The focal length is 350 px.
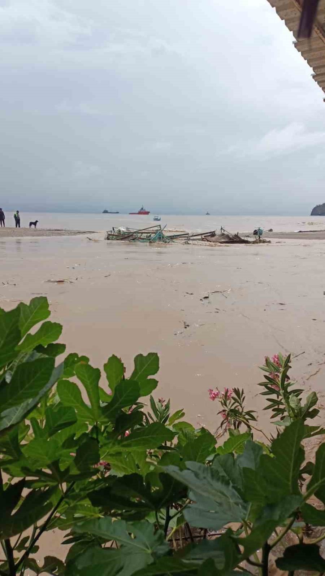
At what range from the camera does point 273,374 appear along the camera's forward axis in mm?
1456

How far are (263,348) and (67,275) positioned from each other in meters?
6.72

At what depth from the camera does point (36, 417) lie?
0.65 meters

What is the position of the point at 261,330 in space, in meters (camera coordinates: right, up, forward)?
(1.44, -0.62, 5.03)

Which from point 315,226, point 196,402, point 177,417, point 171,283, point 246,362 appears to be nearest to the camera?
point 177,417

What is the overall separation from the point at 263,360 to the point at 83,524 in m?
3.81

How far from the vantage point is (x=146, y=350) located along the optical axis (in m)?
4.38

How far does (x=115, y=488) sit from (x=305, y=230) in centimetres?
4699

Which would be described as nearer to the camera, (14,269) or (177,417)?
(177,417)

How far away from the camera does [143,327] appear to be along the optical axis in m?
5.15

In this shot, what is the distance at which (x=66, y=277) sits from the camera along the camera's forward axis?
9344mm

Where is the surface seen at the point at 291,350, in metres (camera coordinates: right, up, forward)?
(1.60, -0.78, 4.30)

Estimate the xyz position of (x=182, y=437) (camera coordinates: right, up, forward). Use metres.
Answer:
(0.04, -0.34, 0.78)

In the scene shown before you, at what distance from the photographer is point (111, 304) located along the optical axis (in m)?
6.38

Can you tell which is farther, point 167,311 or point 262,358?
point 167,311

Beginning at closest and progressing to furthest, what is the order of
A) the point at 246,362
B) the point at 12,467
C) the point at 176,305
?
the point at 12,467
the point at 246,362
the point at 176,305

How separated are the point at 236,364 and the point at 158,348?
101 centimetres

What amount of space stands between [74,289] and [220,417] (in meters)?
5.49

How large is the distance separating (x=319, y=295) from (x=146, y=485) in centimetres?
726

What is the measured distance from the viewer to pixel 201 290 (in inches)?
301

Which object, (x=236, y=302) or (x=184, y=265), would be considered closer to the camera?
(x=236, y=302)

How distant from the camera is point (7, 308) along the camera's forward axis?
588cm

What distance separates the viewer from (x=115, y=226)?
183ft
